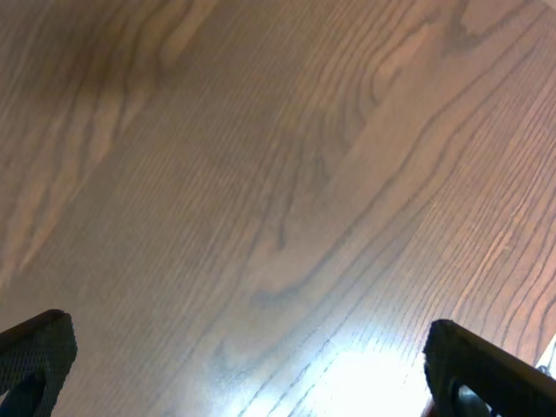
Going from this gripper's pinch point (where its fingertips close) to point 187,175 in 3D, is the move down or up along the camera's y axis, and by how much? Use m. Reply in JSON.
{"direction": "up", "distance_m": 0.064}

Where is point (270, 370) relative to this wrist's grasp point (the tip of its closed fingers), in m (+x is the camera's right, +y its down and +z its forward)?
(0.001, 0.113, 0.248)

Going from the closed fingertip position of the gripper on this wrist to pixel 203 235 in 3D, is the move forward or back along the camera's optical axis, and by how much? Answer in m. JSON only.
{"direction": "forward", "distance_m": 0.242}

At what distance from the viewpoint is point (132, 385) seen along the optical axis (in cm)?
32.2

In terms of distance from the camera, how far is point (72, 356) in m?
0.095

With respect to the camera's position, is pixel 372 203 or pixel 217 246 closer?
pixel 217 246

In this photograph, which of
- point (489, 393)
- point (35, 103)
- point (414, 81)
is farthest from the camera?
point (414, 81)

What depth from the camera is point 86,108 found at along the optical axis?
0.323 metres

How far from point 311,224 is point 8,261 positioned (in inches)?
10.66

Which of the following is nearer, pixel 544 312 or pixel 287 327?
pixel 287 327

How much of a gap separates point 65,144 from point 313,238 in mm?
239

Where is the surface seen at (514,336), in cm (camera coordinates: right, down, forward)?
(22.8, 12.4, 38.2)

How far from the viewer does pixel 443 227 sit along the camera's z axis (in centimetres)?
37.4

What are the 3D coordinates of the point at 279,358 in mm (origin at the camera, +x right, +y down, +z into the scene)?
(1, 137, 344)

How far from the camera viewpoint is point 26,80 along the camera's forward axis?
1.033 feet

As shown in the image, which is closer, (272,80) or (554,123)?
(272,80)

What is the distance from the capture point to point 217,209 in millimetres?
339

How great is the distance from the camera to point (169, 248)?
331 mm

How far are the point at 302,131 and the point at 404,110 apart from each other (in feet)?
0.336

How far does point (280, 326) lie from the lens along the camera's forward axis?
1.133 ft

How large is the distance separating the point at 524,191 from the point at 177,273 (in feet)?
1.130

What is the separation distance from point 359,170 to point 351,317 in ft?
0.452

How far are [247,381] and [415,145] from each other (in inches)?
10.69

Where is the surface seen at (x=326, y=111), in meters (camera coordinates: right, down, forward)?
(0.044, -0.091, 0.358)

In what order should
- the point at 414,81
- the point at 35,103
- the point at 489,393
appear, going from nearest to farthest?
the point at 489,393 → the point at 35,103 → the point at 414,81

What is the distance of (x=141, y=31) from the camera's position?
333 millimetres

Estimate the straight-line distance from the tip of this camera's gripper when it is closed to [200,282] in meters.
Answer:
0.250
